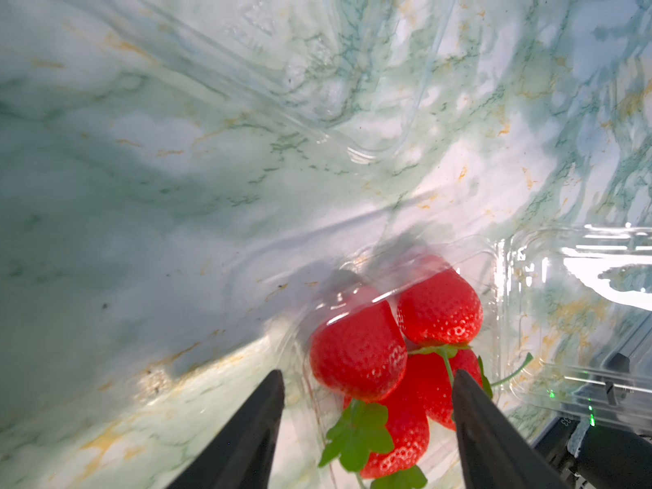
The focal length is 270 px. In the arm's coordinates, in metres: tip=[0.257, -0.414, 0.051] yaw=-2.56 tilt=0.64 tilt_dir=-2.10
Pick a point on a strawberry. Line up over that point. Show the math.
Strawberry: at (441, 311)
Spot straight below the gripper: (345, 365)
Error right in the picture: about 0.049 m
Error up in the picture: about 0.009 m
Picture right, in the arm's axes = (cos(yaw), sin(yaw)) = (cos(-2.56), sin(-2.56)) = (-0.836, -0.549)
Picture up, in the arm's axes = (-sin(yaw), cos(yaw)) = (0.549, -0.836)
Move = error right * picture right + error up * picture up = 0.049 * (-0.836, -0.549) + 0.009 * (0.549, -0.836) = (-0.036, -0.034) m
Target = tip + move = (0.257, -0.414) + (-0.036, -0.034) = (0.221, -0.448) m
Distance to move = sqrt((-0.036)^2 + (-0.034)^2) = 0.050 m
Lined up already (within 0.02 m)? 0.050 >= 0.02, so no
